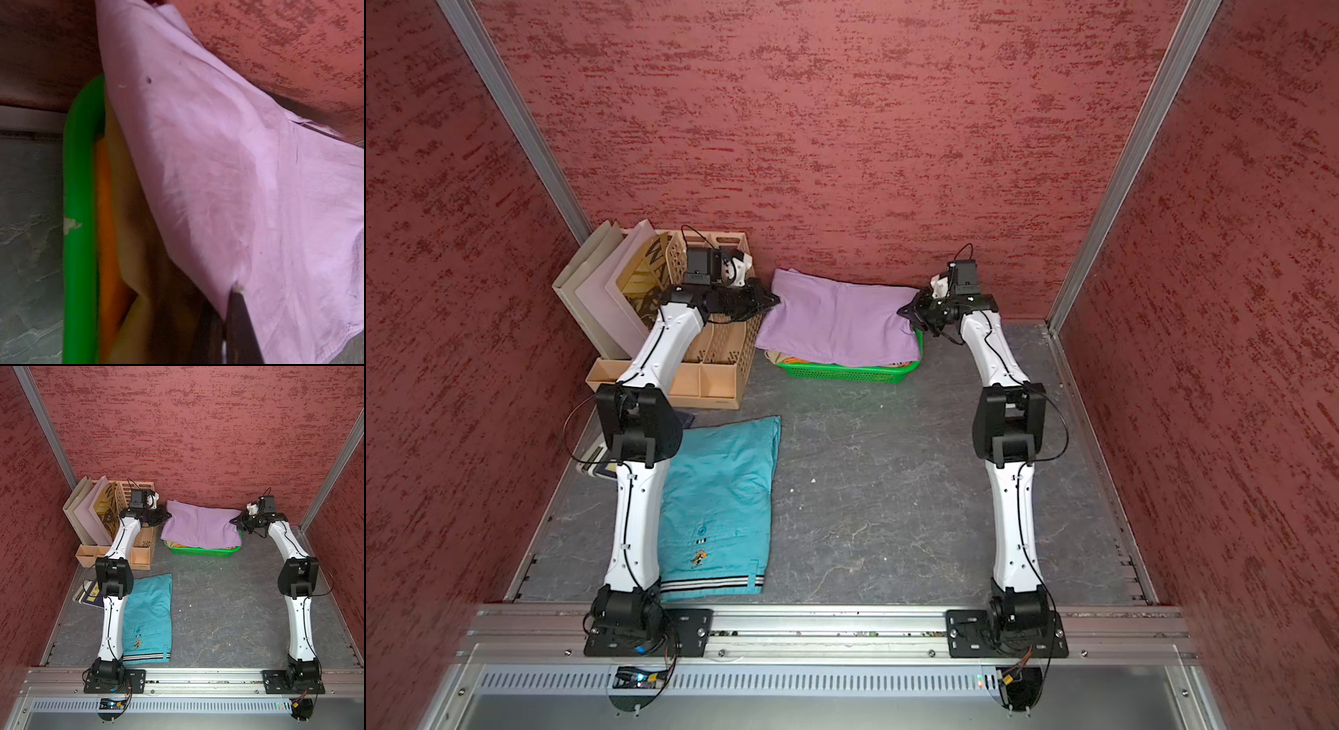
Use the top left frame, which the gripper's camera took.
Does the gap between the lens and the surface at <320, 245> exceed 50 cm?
No

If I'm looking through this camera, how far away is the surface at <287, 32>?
That's 18.4 cm.

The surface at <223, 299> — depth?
I'd say 8.8 cm.

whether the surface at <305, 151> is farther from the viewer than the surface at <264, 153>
Yes

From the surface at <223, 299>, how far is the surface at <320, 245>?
They're about 20.0 cm apart.

